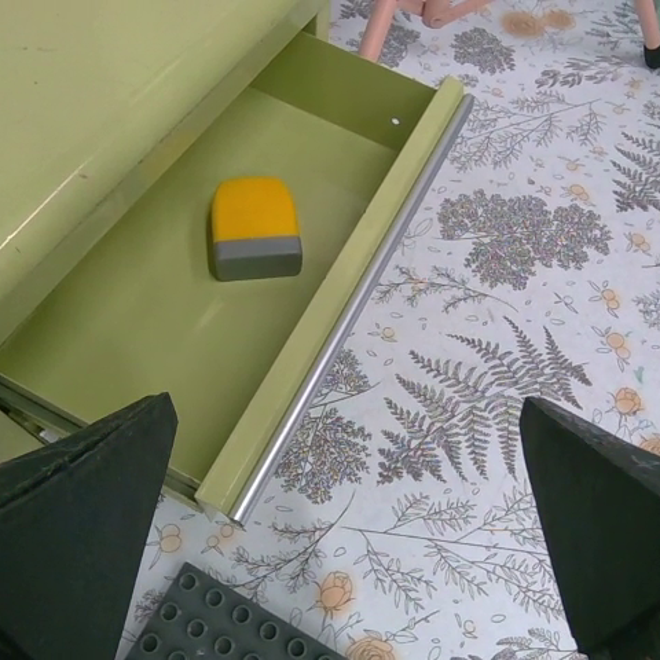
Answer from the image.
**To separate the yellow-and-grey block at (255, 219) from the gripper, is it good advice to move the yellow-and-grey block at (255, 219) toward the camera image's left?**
yes

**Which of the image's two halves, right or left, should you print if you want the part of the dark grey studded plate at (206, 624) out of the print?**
right

